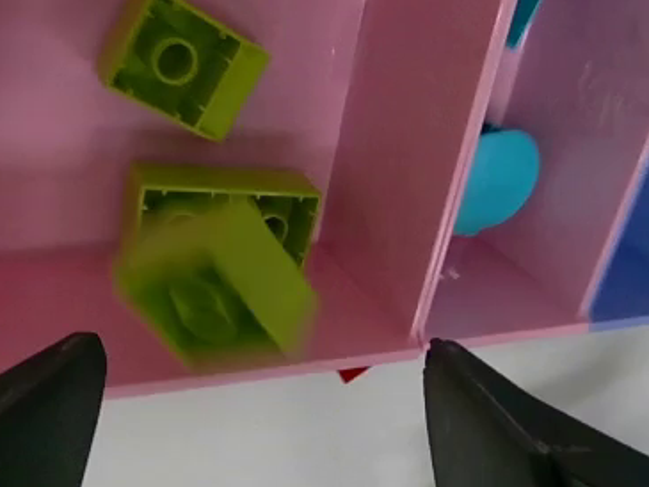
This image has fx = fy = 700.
### What distance separates the narrow pink container at pixel <603, 107> from the camera? Reply in plain English.
The estimated depth of the narrow pink container at pixel <603, 107> from the camera is 24.8 centimeters.

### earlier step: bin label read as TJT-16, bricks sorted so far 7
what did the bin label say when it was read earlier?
the bin label said TJT-16.

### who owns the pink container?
i can't tell who owns it from a photo.

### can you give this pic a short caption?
lime bricks sorted into a pink bin

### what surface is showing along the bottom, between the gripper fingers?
a plain white surface

